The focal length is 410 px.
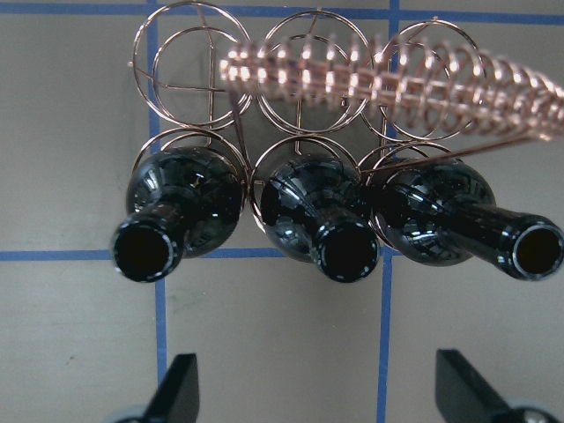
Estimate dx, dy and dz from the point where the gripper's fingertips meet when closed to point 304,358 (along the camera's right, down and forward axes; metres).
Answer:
(0.010, 0.100, 0.281)

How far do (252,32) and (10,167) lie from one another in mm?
270

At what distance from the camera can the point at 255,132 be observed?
408 mm

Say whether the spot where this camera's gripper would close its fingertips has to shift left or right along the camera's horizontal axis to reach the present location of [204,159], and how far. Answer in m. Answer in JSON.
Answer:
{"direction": "left", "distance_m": 0.060}

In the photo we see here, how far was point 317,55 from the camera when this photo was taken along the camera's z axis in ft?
1.323

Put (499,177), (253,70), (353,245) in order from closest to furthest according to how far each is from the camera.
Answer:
(253,70) < (353,245) < (499,177)

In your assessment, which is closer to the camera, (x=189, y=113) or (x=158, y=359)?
(x=189, y=113)

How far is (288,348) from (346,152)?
0.216 m

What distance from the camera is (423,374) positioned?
45.2cm

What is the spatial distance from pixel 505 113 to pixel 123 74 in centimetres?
36.4

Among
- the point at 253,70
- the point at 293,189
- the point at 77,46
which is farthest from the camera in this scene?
the point at 77,46

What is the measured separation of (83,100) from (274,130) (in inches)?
7.34

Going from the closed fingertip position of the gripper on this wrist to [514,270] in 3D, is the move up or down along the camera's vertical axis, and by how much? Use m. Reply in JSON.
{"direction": "up", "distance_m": 0.033}

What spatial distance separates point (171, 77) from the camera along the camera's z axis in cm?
39.6

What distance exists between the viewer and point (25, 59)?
1.267 feet

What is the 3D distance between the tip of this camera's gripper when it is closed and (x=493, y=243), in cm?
9.8

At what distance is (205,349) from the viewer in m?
0.433

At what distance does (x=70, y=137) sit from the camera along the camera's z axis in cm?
39.8

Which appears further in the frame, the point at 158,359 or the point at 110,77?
the point at 158,359

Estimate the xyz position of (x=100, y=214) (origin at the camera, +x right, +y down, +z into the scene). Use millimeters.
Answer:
(-183, 3, 409)

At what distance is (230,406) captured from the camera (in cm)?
44.3

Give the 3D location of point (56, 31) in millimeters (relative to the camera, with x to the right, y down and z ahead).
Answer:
(-214, -170, 385)

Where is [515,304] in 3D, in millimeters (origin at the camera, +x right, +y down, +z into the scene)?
(255, 102, 448)

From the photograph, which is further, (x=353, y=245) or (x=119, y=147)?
(x=119, y=147)

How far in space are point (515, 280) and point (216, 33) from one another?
404 mm

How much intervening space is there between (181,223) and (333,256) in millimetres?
67

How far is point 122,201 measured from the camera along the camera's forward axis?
0.409 meters
